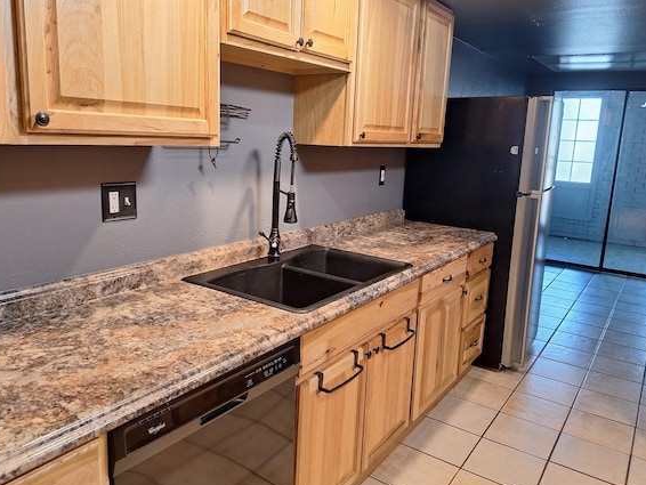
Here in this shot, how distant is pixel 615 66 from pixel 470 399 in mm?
4140

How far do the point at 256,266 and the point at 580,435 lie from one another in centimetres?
182

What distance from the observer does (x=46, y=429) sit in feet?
2.84

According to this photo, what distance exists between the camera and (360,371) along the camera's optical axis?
5.85 ft

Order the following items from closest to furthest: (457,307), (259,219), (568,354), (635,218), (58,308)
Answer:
(58,308) → (259,219) → (457,307) → (568,354) → (635,218)

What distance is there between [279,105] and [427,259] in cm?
94

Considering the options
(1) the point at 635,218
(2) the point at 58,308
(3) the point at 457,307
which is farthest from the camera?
(1) the point at 635,218

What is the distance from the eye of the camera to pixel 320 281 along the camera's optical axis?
196 centimetres

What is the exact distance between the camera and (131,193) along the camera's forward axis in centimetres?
165

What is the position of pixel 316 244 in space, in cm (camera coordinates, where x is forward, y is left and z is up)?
(244, 3, -1)

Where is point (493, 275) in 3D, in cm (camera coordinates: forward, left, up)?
(308, -104, -20)

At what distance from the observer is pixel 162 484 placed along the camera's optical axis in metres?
1.07

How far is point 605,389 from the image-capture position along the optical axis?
2967mm

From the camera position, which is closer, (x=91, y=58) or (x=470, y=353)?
(x=91, y=58)

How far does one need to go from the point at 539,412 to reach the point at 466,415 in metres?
0.41

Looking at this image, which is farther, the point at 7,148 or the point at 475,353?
the point at 475,353

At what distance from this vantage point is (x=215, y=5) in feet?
4.50

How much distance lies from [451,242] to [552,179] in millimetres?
995

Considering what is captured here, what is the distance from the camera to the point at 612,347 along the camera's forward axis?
3.58 m

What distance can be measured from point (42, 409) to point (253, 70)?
1502mm

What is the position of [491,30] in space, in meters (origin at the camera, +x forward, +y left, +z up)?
(3.39, -1.13, 1.43)

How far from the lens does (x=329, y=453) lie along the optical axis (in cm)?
172
